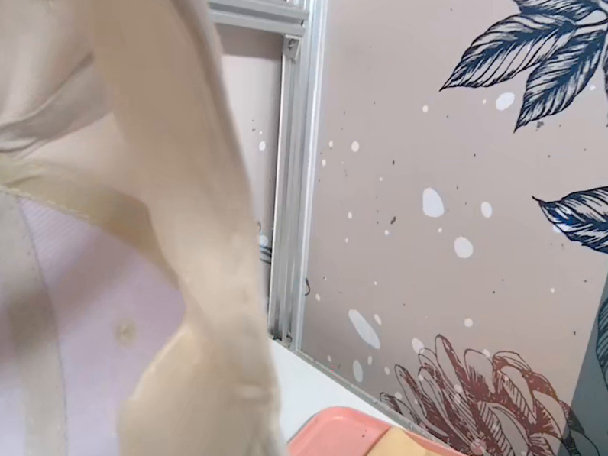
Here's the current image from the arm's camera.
Input: the spot at (493, 17) vs the spot at (296, 20), which is further away
Output: spot at (296, 20)
Input: Along the viewing direction, how far away is the spot at (396, 147) (millimeters)? Digits only.
Output: 629
Input: What's the depth of the spot at (355, 228) in this frame (millimeters)? Digits only.
Output: 698
